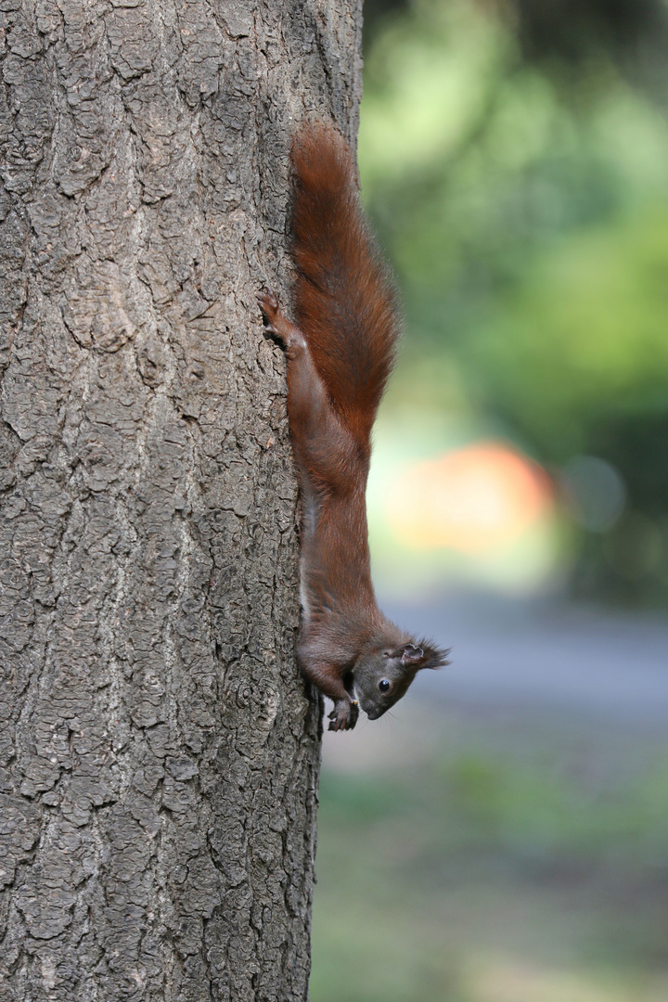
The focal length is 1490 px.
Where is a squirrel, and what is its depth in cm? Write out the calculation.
Location: (338, 430)
Edges: (323, 124), (353, 725)
Size in the image = sqrt((353 - 323)^2 + (725 - 124)^2) = 602 px
Actual size: about 37.0 cm
Depth = focal length * actual size / size in the image = 1490 * 37.0 / 602 = 91.6 cm
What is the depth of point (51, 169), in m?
0.816
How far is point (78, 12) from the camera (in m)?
0.819
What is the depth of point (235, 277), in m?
0.847
